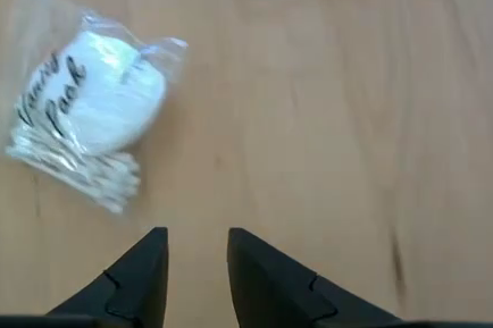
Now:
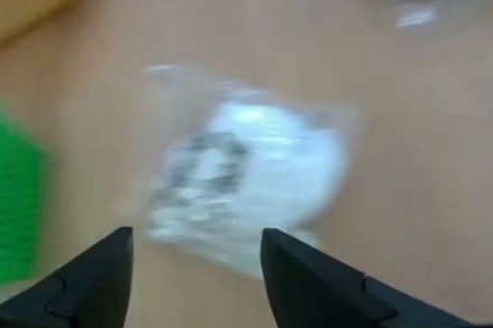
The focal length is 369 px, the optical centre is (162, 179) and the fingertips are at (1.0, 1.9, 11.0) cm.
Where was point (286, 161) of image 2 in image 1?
[116, 87]
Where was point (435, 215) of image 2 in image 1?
[235, 148]
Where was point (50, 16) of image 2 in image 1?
out of view
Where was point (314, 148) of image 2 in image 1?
[144, 78]
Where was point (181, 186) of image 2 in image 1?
[33, 106]
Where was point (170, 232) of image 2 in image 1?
[22, 151]
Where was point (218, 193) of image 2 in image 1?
[61, 114]
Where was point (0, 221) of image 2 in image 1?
out of view
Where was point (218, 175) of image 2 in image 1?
[62, 96]
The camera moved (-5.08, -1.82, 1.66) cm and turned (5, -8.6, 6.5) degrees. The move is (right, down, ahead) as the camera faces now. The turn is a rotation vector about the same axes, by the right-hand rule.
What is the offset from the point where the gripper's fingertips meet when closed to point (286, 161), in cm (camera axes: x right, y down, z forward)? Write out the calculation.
Same point in image 1: (116, 87)
Lens distortion: small
Corrected for the turn = (116, 87) rotated by (-5, 8.6, -6.5) degrees = (164, 124)
Parallax in x = 164 - 286 = -122 px
Pixels from centre = 164 - 162 = 2 px
Depth = (focal length × move right - pixels from centre × move ahead) / parallax = (369 × (-5.08) - 2 × 1.66) / (-122) = (-1874.52 - 3.32) / (-122) = -1877.84 / (-122) = 15.4 cm
Right of the camera = (x - centre x) × depth / focal length = (286 - 162) × 15.4 / 369 = 5.2 cm
Down from the camera = (y - centre y) × depth / focal length = (161 - 179) × 15.4 / 369 = -0.8 cm
From the fingertips = (right, down, depth) - fingertips = (5.2, -0.8, 15.4) - (1.0, 1.9, 11.0) = (4.2, -2.7, 4.4) cm
Between the fingers? no
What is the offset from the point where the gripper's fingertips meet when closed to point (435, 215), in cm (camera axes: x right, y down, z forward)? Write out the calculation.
Same point in image 1: (235, 148)
Lens distortion: small
Corrected for the turn = (235, 148) rotated by (-5, 8.6, -6.5) degrees = (292, 168)
Parallax in x = 292 - 435 = -143 px
Pixels from centre = 292 - 162 = 130 px
Depth = (focal length × move right - pixels from centre × move ahead) / parallax = (369 × (-5.08) - 130 × 1.66) / (-143) = (-1874.52 - 215.8) / (-143) = -2090.32 / (-143) = 14.6 cm
Right of the camera ≈ 11.0 cm
Down from the camera ≈ 1.4 cm
From the fingertips = (right, down, depth) - fingertips = (11.0, 1.4, 14.6) - (1.0, 1.9, 11.0) = (10.0, -0.5, 3.6) cm
Between the fingers? no
